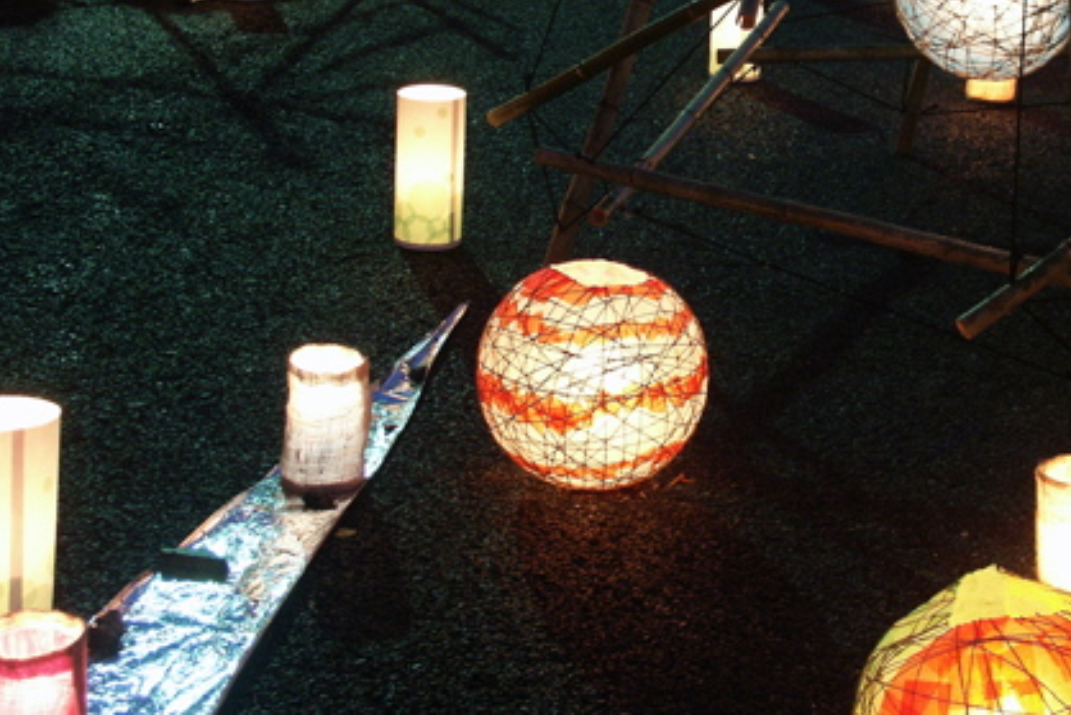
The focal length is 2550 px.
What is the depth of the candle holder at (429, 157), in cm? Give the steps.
Edges: (431, 84), (426, 251)
Actual size ~ 32.5 cm
Size in pixels = sqrt((431 - 426)**2 + (251 - 84)**2) = 167 px
Distance from the camera = focal length * actual size / size in pixels = 2550 * 32.5 / 167 = 496.3 cm
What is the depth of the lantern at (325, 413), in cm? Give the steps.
Edges: (331, 344), (321, 499)
Actual size ~ 22.4 cm
Size in pixels = sqrt((331 - 321)**2 + (499 - 344)**2) = 155 px
Distance from the camera = focal length * actual size / size in pixels = 2550 * 22.4 / 155 = 368.5 cm
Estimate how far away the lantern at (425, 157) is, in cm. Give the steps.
Edges: (431, 83), (426, 250)
Actual size ~ 32.5 cm
Size in pixels = sqrt((431 - 426)**2 + (250 - 83)**2) = 167 px
Distance from the camera = focal length * actual size / size in pixels = 2550 * 32.5 / 167 = 496.3 cm
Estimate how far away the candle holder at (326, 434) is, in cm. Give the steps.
Edges: (333, 343), (322, 507)
Actual size ~ 23.5 cm
Size in pixels = sqrt((333 - 322)**2 + (507 - 343)**2) = 164 px
Distance from the camera = focal length * actual size / size in pixels = 2550 * 23.5 / 164 = 365.4 cm
